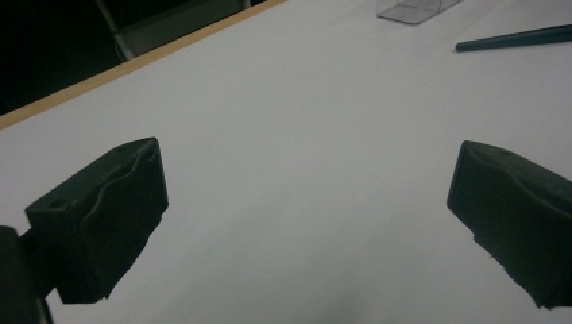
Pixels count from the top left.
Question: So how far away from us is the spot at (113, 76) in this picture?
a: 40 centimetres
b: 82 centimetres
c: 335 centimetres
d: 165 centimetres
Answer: a: 40 centimetres

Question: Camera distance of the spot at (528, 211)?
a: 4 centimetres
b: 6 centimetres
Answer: b: 6 centimetres

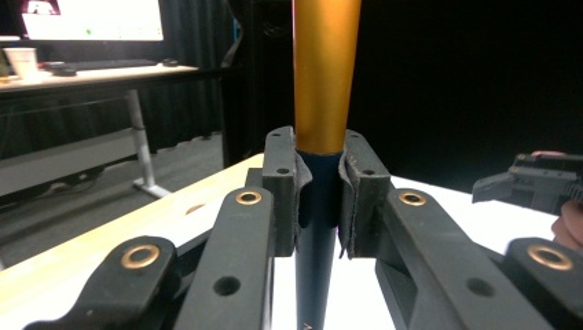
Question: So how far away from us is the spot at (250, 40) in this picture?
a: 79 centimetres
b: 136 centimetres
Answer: b: 136 centimetres

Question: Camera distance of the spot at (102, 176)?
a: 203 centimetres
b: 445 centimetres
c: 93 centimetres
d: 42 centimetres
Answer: a: 203 centimetres

